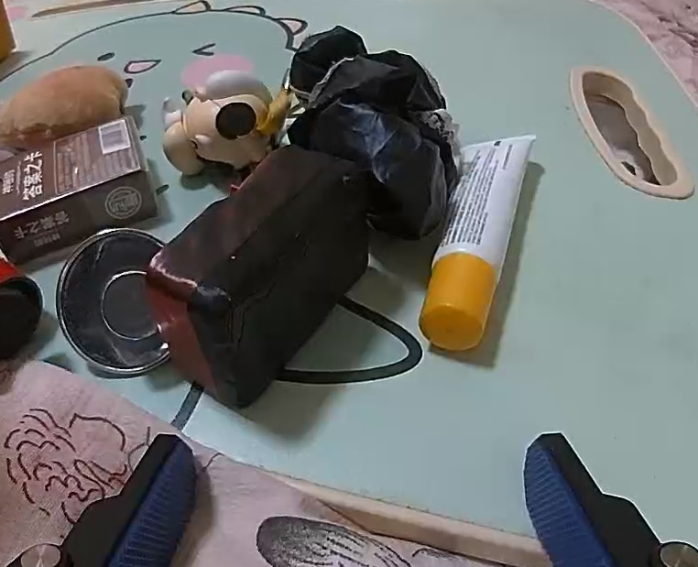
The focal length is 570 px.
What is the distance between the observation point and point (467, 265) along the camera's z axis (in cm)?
13.8

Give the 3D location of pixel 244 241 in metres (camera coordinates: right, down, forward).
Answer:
(-0.022, -0.009, 0.116)

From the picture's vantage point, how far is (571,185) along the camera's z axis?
0.627 ft

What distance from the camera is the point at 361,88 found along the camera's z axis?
0.494 ft

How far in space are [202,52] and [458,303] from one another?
8.33 inches

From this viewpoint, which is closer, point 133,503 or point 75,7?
point 133,503

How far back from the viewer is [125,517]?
0.080 m

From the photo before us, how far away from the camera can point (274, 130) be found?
18.0 cm

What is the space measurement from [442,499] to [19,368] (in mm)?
106

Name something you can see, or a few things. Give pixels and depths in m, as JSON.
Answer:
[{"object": "pouch", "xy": [267, 268], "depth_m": 0.117}]

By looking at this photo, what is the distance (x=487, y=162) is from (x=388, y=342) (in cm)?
7.4

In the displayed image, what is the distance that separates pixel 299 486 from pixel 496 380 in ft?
0.181

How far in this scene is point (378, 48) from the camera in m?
0.267

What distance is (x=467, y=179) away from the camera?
173 mm

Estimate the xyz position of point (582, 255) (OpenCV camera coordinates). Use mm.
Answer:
(73, -9, 167)

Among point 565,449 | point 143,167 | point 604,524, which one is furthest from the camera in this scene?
point 143,167

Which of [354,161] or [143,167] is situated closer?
[354,161]

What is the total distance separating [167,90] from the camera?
241 millimetres
